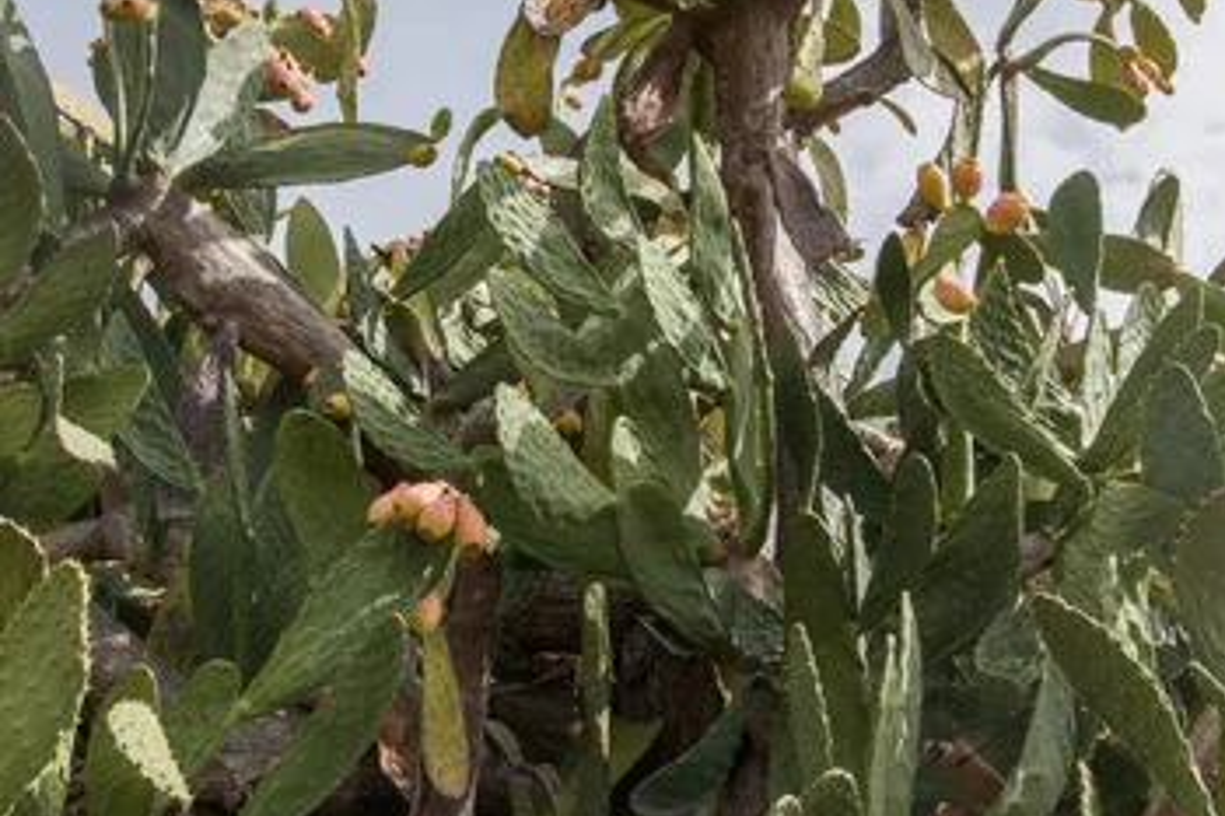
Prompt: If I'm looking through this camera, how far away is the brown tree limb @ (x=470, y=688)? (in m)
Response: 3.730 metres.

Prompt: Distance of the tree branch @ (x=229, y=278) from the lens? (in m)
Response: 4.111 metres.

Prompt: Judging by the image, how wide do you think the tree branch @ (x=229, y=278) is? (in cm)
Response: 13.9 centimetres.

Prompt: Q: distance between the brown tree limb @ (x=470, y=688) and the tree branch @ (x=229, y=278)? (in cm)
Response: 77.3 centimetres.

